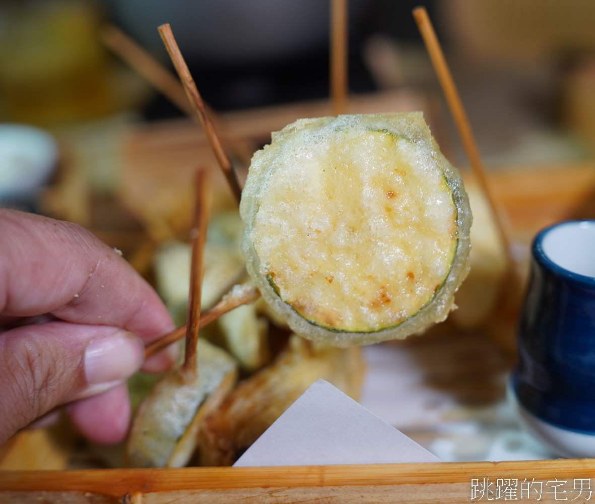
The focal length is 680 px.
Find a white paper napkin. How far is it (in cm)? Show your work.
Pixel: (330, 435)
Endpoints: (264, 433), (439, 460)
Span in the image = √((439 − 264)² + (460 − 433)²) = 177 px
Actual span ≈ 4.6 cm
Distance = focal length × actual span / span in the image = 680 × 4.6 / 177 = 17.7 cm
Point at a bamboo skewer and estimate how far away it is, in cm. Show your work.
Pixel: (459, 116)
Endpoints: (418, 7), (509, 262)
Span in the image = √((509 − 418)² + (262 − 7)²) = 271 px
Actual span ≈ 8.4 cm
Distance = focal length × actual span / span in the image = 680 × 8.4 / 271 = 21.1 cm
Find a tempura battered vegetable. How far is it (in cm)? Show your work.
Pixel: (356, 227)
Endpoints: (295, 122), (415, 331)
Span in the image = √((415 − 295)² + (331 − 122)²) = 241 px
Actual span ≈ 5.9 cm
Distance = focal length × actual span / span in the image = 680 × 5.9 / 241 = 16.6 cm
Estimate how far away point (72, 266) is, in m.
0.17
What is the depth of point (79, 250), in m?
0.17
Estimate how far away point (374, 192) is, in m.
0.17
